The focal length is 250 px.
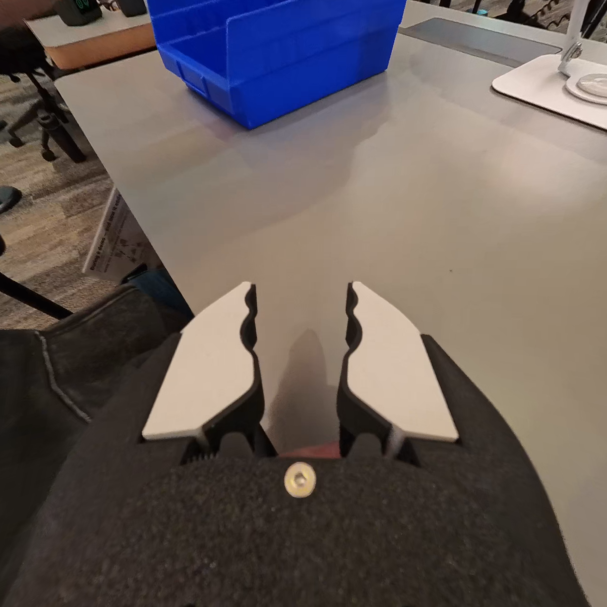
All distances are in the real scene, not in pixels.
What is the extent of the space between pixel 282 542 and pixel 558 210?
0.334 meters

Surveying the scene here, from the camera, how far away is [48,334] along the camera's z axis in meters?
0.282

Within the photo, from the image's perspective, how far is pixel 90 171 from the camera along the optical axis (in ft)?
5.186

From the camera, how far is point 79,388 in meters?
0.241

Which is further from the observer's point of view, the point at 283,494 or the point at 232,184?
the point at 232,184

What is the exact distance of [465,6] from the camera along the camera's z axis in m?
2.612

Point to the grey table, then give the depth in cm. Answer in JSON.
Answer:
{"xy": [394, 213], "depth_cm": 24.5}

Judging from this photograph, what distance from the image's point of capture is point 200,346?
8.5 centimetres

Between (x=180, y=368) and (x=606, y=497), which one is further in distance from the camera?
(x=606, y=497)

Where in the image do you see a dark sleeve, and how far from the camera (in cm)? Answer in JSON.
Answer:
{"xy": [65, 377], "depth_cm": 24.5}

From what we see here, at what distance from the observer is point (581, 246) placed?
214mm

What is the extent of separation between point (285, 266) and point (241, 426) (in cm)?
16.3

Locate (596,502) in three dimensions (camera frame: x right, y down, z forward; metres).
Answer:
(0.151, 0.103, 0.131)

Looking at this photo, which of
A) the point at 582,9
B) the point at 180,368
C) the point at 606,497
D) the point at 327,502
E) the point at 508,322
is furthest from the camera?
the point at 582,9

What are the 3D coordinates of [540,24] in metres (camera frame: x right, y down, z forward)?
(1.552, -1.828, 1.671)

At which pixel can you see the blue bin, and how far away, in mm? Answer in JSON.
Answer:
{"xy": [279, 62], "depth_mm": 294}

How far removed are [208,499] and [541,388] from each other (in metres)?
0.203

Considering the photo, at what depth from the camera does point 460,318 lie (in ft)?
0.615

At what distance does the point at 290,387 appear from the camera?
0.551 feet

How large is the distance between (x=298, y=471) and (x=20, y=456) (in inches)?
10.13
